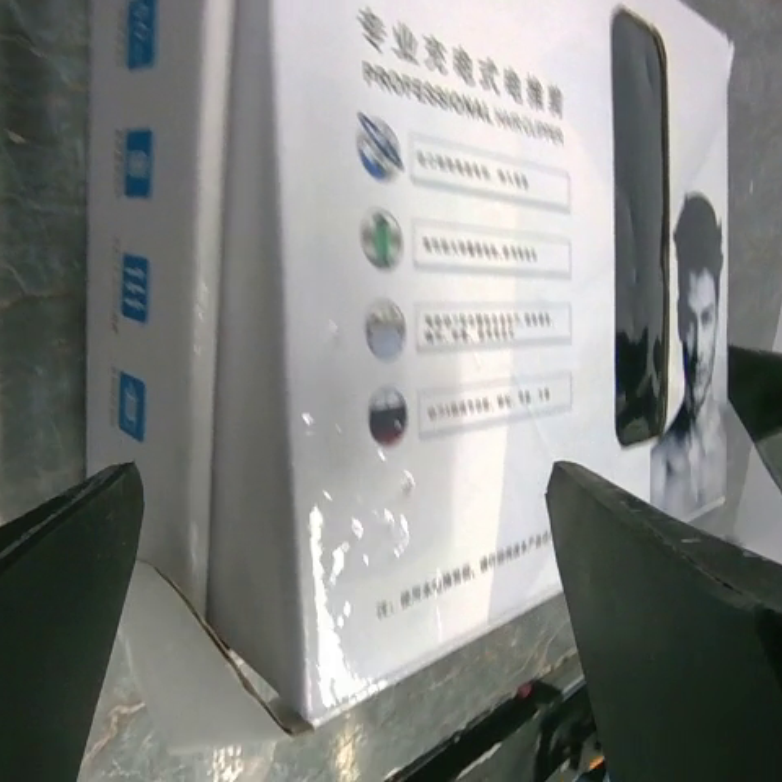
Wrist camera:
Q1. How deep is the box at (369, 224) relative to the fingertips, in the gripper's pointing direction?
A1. 5.0 cm

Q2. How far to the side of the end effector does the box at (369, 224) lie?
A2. right: 0.6 cm

